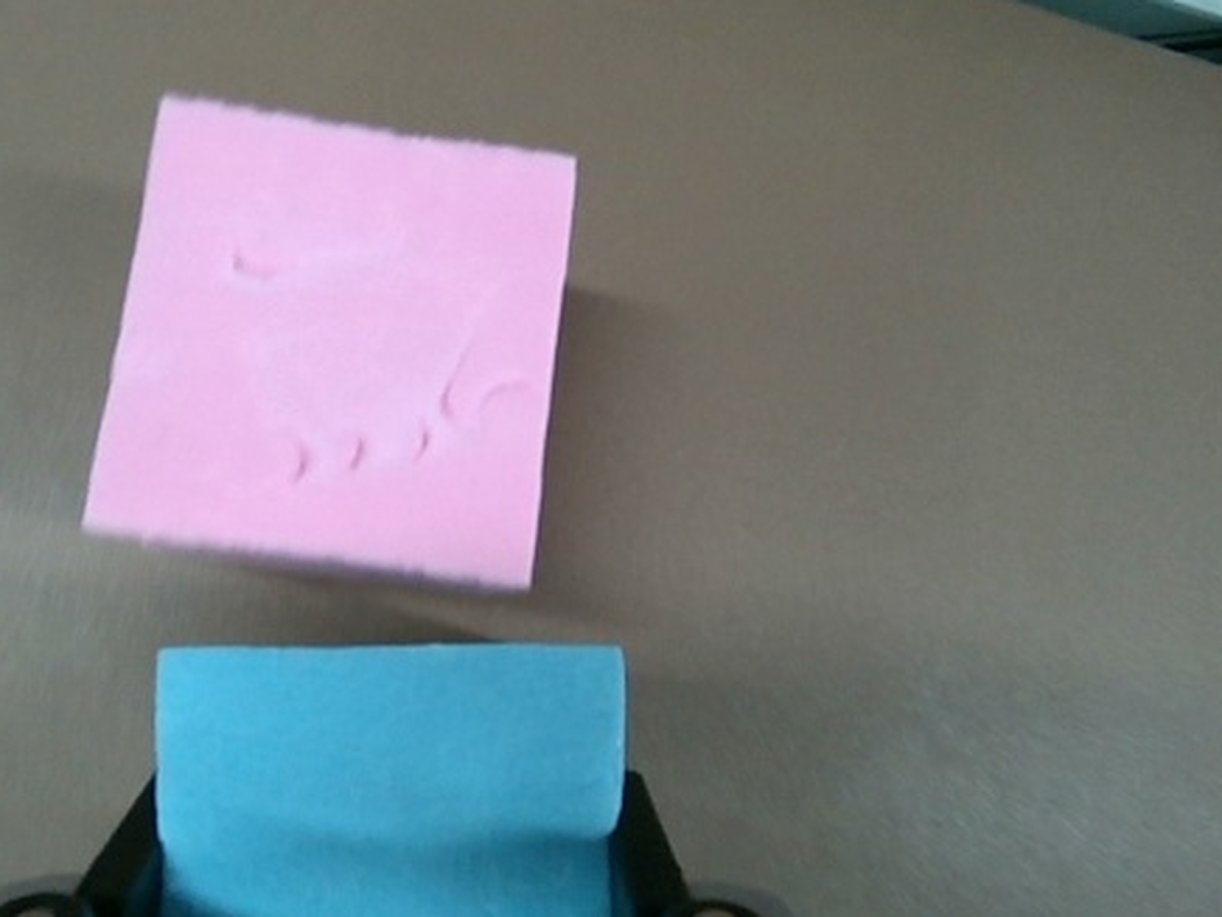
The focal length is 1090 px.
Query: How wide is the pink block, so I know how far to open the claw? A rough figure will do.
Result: Approximately 61 mm.
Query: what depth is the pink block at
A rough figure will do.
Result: That's 153 mm.
